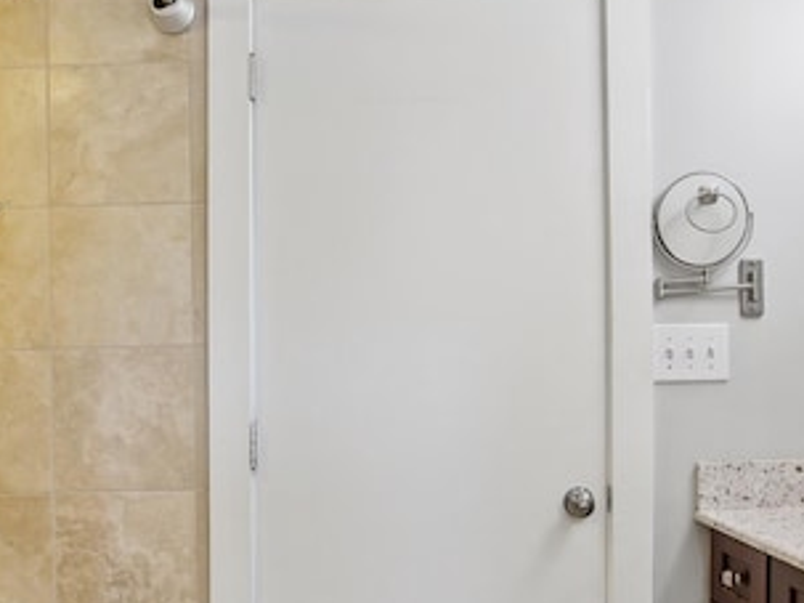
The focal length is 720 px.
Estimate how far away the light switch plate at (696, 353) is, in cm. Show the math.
Edges: (652, 353), (730, 353)
Physical size ≈ 17.3 cm
Apparent size = 730 − 652 = 78 px
Distance = focal length × physical size / apparent size = 720 × 17.3 / 78 = 159.7 cm
